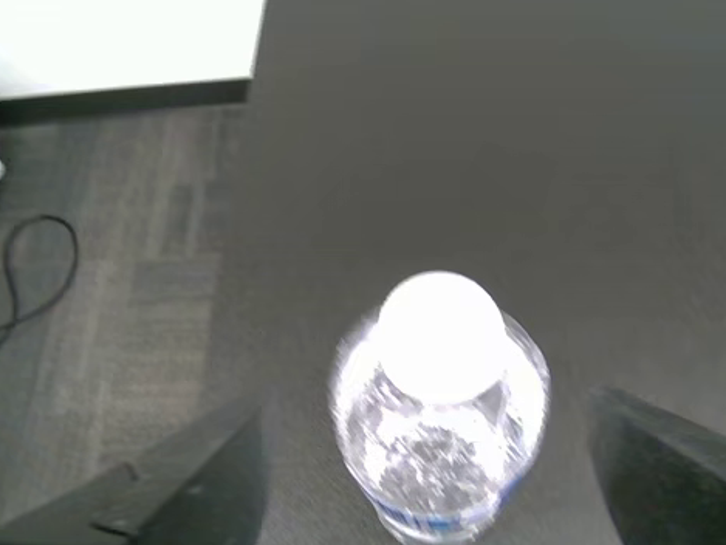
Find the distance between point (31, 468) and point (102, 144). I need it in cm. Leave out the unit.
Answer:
84.0
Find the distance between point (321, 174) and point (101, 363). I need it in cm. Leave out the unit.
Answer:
108.3
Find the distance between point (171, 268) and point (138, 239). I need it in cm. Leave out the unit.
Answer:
12.6
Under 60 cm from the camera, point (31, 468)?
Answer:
no
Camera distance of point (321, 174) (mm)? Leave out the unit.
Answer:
402
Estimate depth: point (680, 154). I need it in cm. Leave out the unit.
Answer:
38.2
